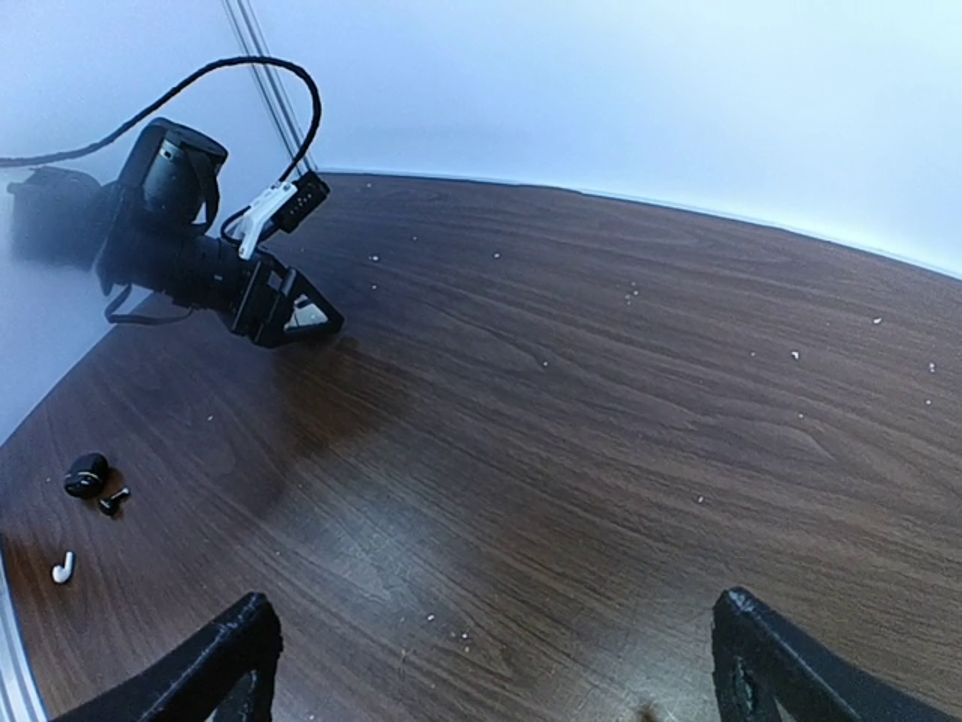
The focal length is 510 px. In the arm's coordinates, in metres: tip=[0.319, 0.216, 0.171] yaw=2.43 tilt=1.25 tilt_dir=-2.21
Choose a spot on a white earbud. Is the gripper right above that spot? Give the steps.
White earbud: at (68, 570)
Where the gripper would land: (573, 718)
Error right in the image: about -0.408 m
Error up in the image: about 0.077 m
Image right, in the arm's axes = (cos(yaw), sin(yaw)) = (cos(2.43), sin(2.43)) = (-0.757, 0.653)
Image up, in the arm's axes = (-sin(yaw), cos(yaw)) = (-0.653, -0.757)
Move = error right * image right + error up * image up = -0.408 * (-0.757, 0.653) + 0.077 * (-0.653, -0.757) = (0.259, -0.325) m
New position = tip + move = (0.319, 0.216) + (0.259, -0.325) = (0.578, -0.109) m
Length of the move = sqrt(0.259^2 + (-0.325)^2) = 0.416 m
Lined up (within 0.02 m)? 0.416 >= 0.02, so no
